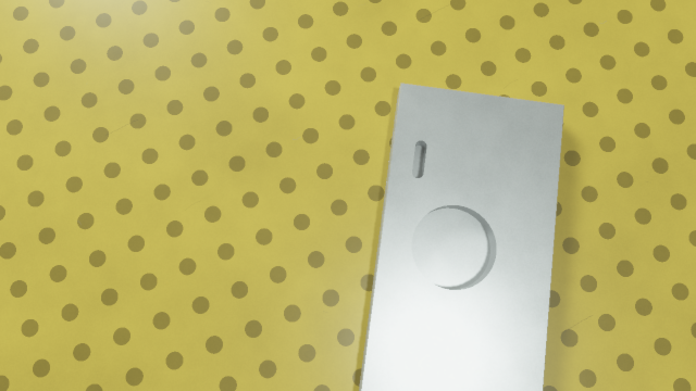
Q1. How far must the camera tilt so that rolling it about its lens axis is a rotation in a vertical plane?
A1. 81 deg

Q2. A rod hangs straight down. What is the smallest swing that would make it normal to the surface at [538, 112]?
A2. 0 deg

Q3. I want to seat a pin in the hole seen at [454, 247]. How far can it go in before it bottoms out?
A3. 0.012 m

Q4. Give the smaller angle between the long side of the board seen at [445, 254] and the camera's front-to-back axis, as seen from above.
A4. 7 deg

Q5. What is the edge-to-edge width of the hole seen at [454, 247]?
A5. 0.043 m

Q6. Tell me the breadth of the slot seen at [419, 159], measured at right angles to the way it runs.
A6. 0.006 m

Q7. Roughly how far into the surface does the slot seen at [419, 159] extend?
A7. 0.010 m

